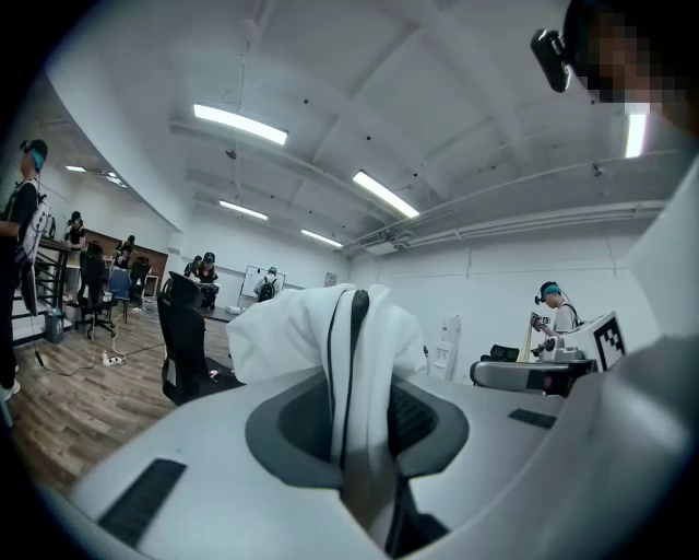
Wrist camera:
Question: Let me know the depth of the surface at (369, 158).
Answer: 2.6 m

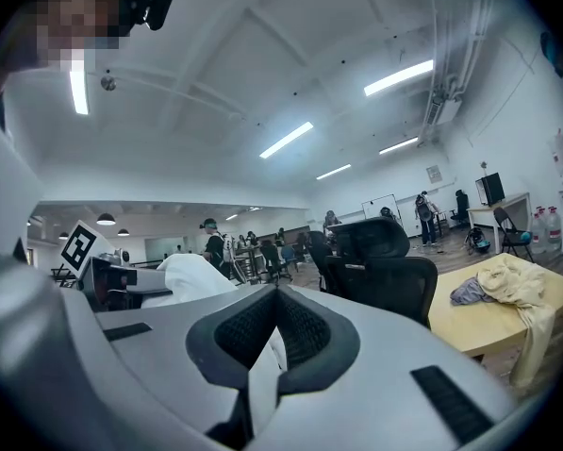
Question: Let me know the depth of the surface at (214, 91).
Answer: 1.8 m

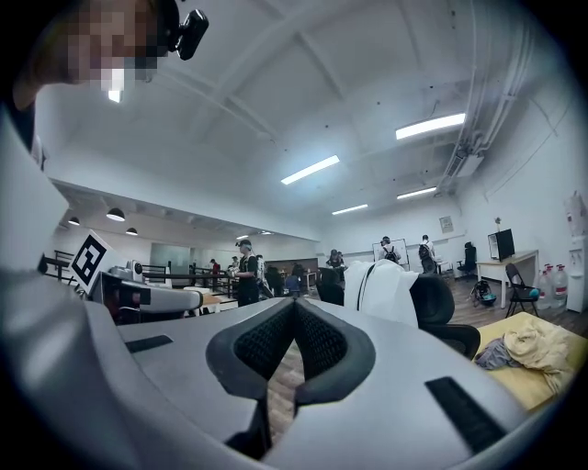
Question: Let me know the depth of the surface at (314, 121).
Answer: 2.3 m

